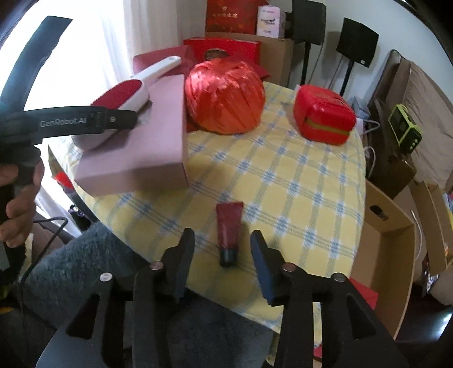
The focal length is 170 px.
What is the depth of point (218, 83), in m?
0.15
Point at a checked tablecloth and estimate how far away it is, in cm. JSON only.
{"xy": [297, 175], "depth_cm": 16.9}
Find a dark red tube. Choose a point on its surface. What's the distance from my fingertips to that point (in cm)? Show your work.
Where the fingertips would meet: at (225, 234), depth ≈ 12.9 cm
Dark red tube: at (228, 226), depth ≈ 12.7 cm
Forward = object depth - fingertip depth = 12.7 - 12.9 = -0.2 cm
Right of the fingertips ≈ 0.3 cm
Down from the fingertips ≈ -0.7 cm
Straight-line distance = sqrt(forward^2 + right^2 + down^2) = sqrt((-0.2)^2 + 0.3^2 + (-0.7)^2) = 0.8 cm
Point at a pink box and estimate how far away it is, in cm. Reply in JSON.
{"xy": [158, 141], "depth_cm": 13.1}
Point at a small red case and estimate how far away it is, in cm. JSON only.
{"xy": [323, 116], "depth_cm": 17.3}
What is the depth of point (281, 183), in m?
0.16
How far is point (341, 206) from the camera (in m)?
0.15
